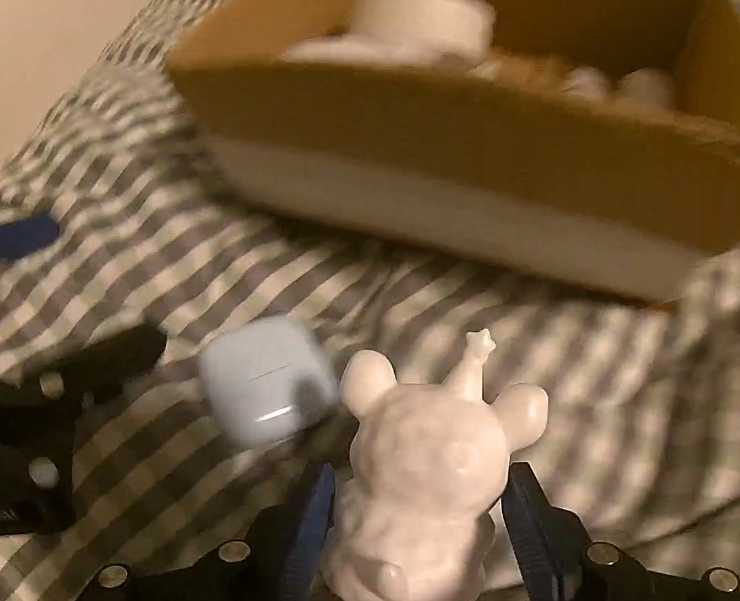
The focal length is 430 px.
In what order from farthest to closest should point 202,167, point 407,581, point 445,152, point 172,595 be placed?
point 202,167
point 445,152
point 407,581
point 172,595

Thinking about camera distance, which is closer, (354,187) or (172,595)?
(172,595)

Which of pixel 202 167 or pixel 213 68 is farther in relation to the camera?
pixel 202 167

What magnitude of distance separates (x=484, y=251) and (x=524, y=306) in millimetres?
27

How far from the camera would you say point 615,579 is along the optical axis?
0.175 ft

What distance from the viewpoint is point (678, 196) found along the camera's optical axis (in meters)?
0.093

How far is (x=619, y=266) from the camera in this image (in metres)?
0.129

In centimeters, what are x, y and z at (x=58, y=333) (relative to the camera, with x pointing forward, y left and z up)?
(14.6, 13.4, -0.9)

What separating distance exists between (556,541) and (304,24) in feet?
0.807

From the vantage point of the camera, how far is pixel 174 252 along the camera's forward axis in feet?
0.612

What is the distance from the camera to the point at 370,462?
0.311 ft

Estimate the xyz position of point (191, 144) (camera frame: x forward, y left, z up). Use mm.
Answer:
(232, 110, 97)

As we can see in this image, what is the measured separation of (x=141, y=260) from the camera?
0.182 meters

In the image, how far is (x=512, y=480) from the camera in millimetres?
92

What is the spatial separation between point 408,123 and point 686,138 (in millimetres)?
76

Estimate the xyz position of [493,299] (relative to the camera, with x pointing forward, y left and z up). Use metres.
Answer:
(0.161, -0.048, 0.001)

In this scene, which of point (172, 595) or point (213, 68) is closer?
point (172, 595)

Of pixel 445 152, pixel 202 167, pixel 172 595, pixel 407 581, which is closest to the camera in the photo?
pixel 172 595

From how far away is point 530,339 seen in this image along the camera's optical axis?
0.481 ft

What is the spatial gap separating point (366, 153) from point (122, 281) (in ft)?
0.416

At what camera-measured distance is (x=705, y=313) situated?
4.98 inches

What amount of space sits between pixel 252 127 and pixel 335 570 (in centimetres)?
14.4
